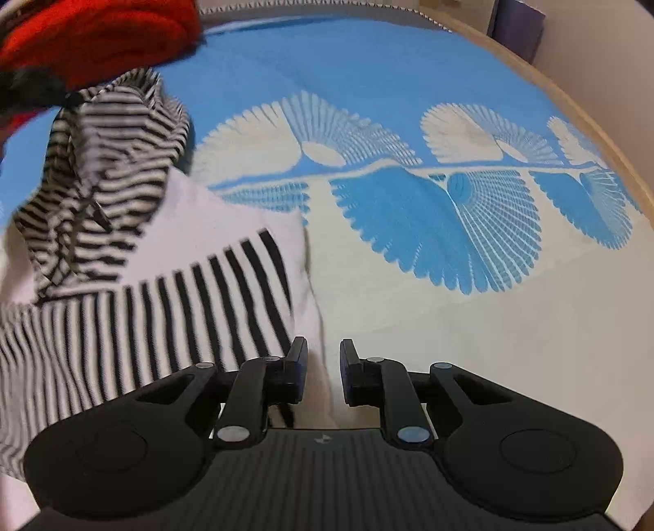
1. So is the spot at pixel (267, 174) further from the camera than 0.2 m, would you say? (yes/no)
yes
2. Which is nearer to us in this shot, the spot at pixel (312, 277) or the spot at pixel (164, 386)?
the spot at pixel (164, 386)
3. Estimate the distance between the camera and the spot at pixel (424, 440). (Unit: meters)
~0.054 m
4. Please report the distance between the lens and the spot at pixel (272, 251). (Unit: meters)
~0.223 m
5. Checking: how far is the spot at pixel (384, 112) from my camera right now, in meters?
~0.375 m
